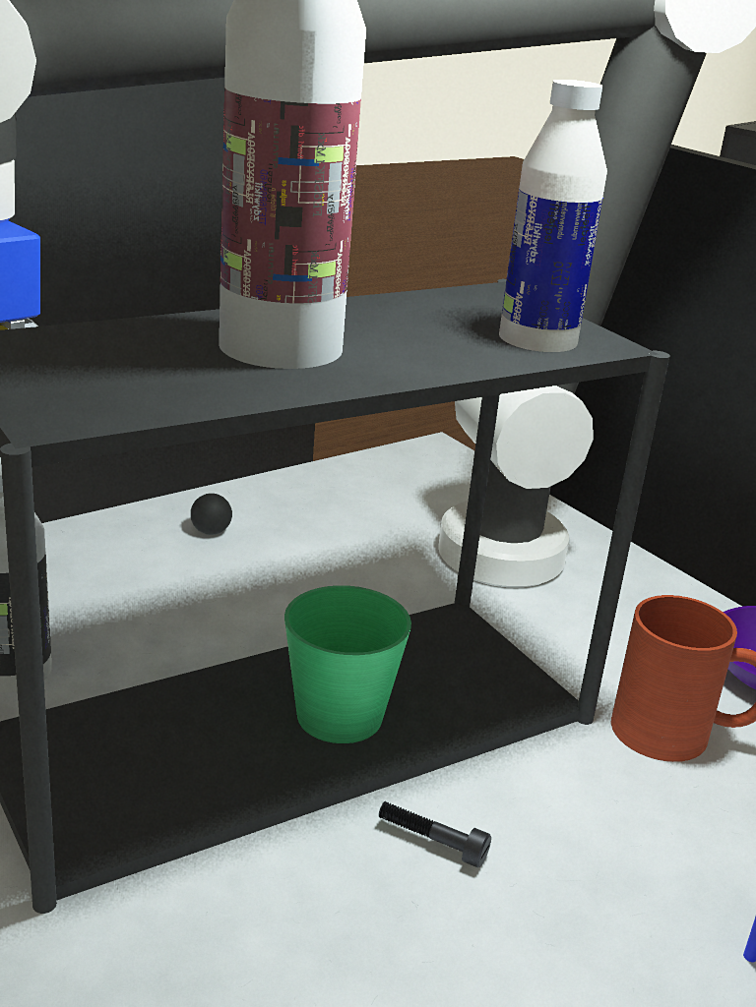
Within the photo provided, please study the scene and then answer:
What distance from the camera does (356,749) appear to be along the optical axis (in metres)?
0.82

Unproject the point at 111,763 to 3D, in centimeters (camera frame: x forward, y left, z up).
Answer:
(78.9, 18.2, -17.8)

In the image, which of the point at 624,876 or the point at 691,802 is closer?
the point at 624,876

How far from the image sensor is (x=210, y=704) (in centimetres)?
85.6

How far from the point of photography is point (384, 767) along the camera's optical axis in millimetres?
810

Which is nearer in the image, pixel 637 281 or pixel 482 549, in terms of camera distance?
pixel 482 549

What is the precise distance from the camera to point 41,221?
126.6 cm

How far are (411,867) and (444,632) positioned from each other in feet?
0.86

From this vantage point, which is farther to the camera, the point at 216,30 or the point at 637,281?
the point at 637,281

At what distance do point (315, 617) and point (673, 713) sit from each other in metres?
0.27

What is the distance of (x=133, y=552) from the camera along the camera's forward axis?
1.07 m

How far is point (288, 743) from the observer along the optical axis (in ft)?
2.70

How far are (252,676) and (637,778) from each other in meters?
0.30

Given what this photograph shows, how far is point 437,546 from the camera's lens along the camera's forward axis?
1125mm

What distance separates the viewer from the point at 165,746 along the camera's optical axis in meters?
0.81

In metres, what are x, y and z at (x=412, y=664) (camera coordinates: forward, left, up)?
(0.924, -0.028, -0.129)

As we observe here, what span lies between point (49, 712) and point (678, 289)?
0.82m
